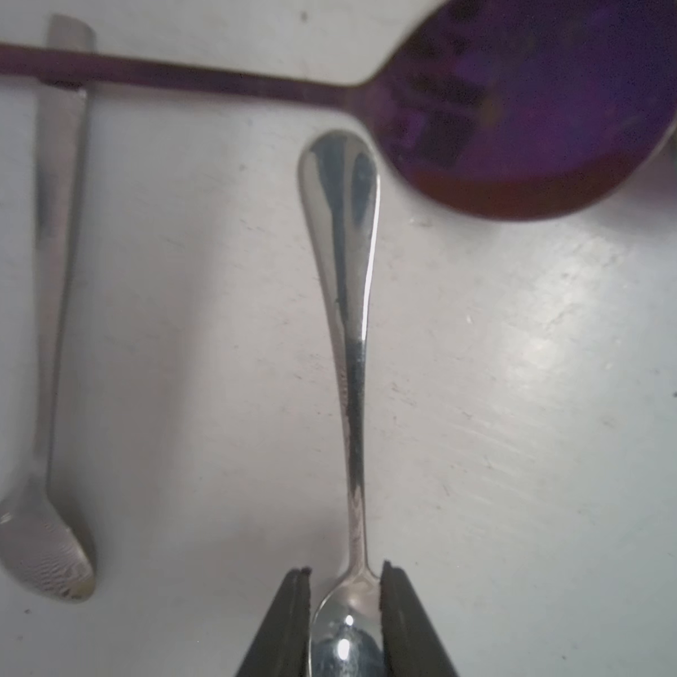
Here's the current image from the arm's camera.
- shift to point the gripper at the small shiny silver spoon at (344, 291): right 0.00 m, up 0.06 m
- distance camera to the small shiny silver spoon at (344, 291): 0.10 m
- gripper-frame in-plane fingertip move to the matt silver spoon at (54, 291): left 0.08 m, up 0.06 m
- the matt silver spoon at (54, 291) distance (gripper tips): 0.10 m
